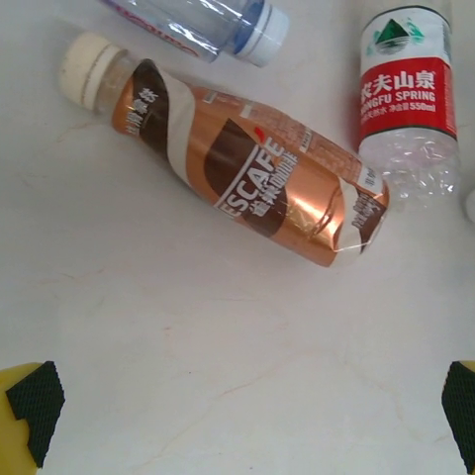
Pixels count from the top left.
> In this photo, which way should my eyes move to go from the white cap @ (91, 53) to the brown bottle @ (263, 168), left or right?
right
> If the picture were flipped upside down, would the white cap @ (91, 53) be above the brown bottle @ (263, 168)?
no
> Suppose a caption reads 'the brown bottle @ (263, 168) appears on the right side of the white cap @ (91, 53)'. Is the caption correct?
yes
